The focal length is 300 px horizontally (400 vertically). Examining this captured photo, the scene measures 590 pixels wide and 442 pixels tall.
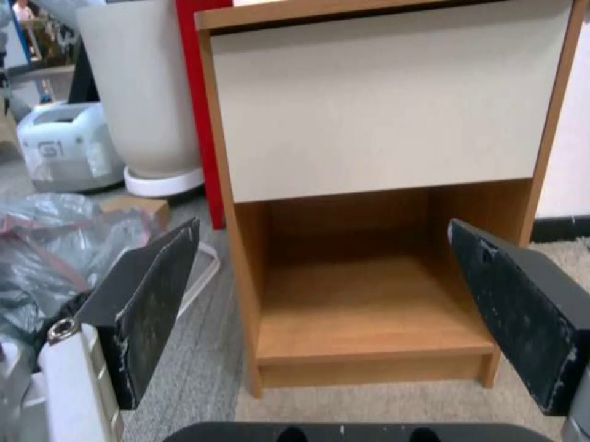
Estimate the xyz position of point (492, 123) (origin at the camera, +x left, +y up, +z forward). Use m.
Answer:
(-0.215, 0.078, 0.325)

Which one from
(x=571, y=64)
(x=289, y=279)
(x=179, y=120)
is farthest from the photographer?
(x=179, y=120)

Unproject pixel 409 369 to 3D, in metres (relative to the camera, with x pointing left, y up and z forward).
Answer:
(-0.184, -0.180, 0.479)

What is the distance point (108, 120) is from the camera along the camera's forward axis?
3.093ft

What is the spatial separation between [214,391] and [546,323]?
528 millimetres

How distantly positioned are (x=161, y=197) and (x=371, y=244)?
0.718 meters

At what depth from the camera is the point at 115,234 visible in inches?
29.12

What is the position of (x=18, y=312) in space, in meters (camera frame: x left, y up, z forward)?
(0.488, -0.125, 0.530)

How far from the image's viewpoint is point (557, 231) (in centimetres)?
71.8

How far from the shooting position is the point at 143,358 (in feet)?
0.277

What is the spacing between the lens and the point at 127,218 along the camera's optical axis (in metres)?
0.745

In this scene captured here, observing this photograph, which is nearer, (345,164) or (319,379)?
(345,164)

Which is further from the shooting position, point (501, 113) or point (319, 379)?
point (319, 379)

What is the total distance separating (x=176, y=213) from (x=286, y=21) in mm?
812

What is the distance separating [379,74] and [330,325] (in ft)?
1.046

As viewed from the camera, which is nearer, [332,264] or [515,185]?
[515,185]

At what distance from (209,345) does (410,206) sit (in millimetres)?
490

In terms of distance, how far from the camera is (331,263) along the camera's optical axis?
0.629 m

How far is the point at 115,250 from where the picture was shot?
716mm

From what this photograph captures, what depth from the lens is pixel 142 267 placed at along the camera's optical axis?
0.295 feet

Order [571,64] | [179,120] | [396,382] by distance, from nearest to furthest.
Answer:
[571,64] < [396,382] < [179,120]

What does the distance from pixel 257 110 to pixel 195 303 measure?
1.522 feet

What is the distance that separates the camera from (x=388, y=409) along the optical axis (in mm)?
465
